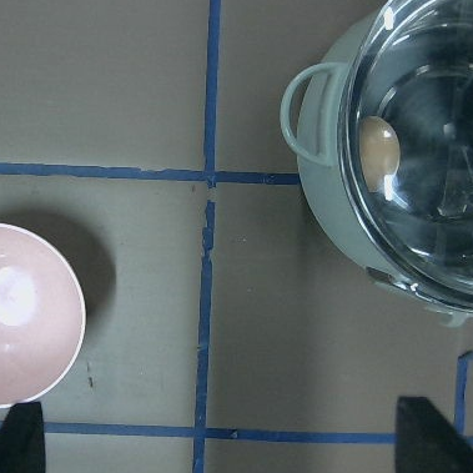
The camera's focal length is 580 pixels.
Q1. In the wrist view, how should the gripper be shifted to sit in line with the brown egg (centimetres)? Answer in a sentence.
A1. Slide 14.5 centimetres to the right and 7.0 centimetres up.

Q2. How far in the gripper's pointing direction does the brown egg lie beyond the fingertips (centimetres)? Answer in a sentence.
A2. That'd be 29.3 centimetres.

